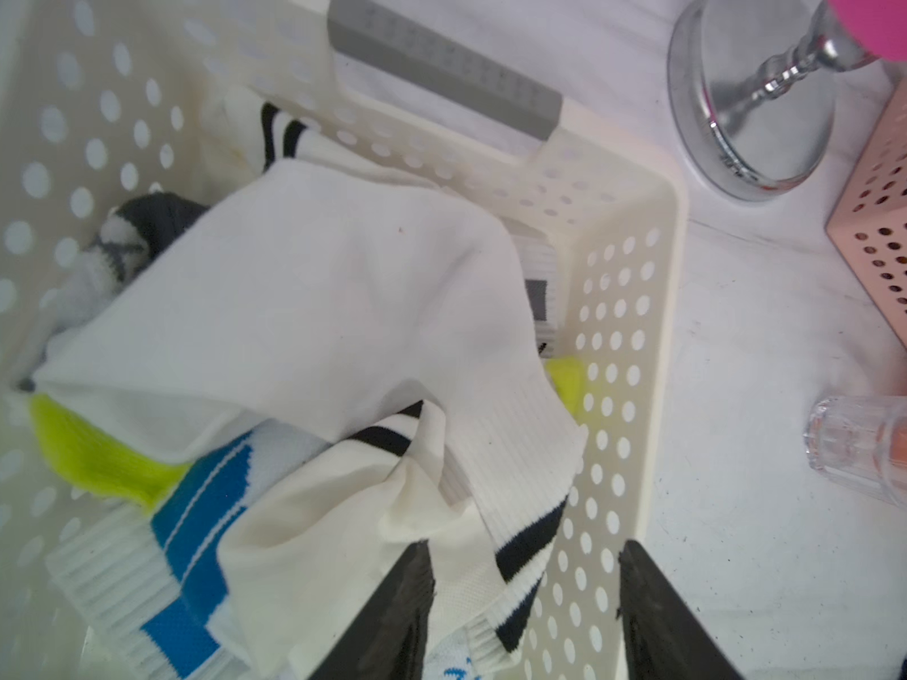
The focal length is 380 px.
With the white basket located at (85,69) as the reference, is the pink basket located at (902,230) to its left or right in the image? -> right
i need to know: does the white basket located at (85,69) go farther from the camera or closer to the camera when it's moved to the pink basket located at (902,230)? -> farther
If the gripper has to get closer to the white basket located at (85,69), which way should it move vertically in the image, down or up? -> up
